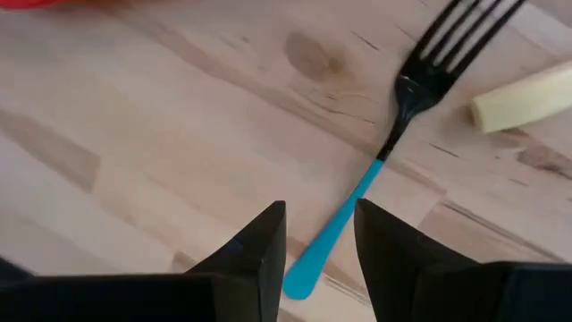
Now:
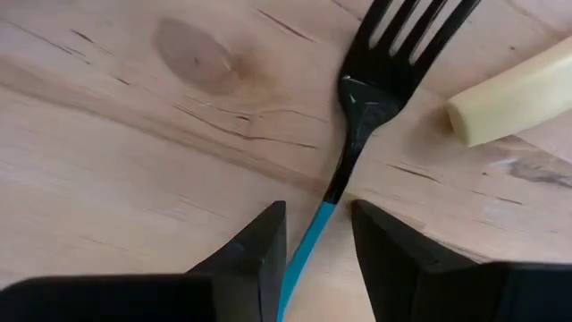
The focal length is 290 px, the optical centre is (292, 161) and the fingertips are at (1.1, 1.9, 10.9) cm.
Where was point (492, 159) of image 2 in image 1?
[504, 147]
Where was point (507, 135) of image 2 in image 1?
[516, 126]
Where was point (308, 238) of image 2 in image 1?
[360, 185]
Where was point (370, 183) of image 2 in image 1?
[409, 153]
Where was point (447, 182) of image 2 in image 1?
[467, 160]
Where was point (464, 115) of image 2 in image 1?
[481, 109]
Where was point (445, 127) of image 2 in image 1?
[469, 119]
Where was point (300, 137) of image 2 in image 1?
[365, 114]
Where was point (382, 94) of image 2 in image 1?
[426, 91]
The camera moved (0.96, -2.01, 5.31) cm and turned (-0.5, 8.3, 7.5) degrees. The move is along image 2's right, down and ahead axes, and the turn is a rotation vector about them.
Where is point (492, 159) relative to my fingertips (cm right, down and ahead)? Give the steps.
Same point in image 1: (504, 147)
Lens distortion: small
Without the rotation = (504, 147) rotated by (0.5, -8.3, -7.5) degrees = (442, 123)
Disparity in x = 442 - 492 = -50 px
Pixels from centre = 442 - 292 = 150 px
Depth = (focal length * move right - pixels from centre * move ahead) / disparity = (290 * 0.96 - 150 * 5.31) / (-50) = (278.4 - 796.5) / (-50) = -518.1 / (-50) = 10.4 cm
Right of the camera = (x - centre x) * depth / focal length = (492 - 292) * 10.4 / 290 = 7.2 cm
Down from the camera = (y - centre y) * depth / focal length = (159 - 161) * 10.4 / 290 = -0.1 cm
Offset = (right, down, depth) - fingertips = (7.2, -0.1, 10.4) - (1.1, 1.9, 10.9) = (6.1, -2.0, -0.5) cm
Between the fingers? no
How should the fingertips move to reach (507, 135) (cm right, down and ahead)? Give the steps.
Same point in image 1: (516, 126)
Lens distortion: small
Without the rotation = (516, 126) rotated by (0.5, -8.3, -7.5) degrees = (450, 103)
Disparity in x = 450 - 507 = -57 px
Pixels from centre = 450 - 292 = 158 px
Depth = (focal length * move right - pixels from centre * move ahead) / disparity = (290 * 0.96 - 158 * 5.31) / (-57) = (278.4 - 838.98) / (-57) = -560.58 / (-57) = 9.8 cm
Right of the camera = (x - centre x) * depth / focal length = (507 - 292) * 9.8 / 290 = 7.3 cm
Down from the camera = (y - centre y) * depth / focal length = (135 - 161) * 9.8 / 290 = -0.9 cm
Offset = (right, down, depth) - fingertips = (7.3, -0.9, 9.8) - (1.1, 1.9, 10.9) = (6.2, -2.8, -1.1) cm
Between the fingers? no
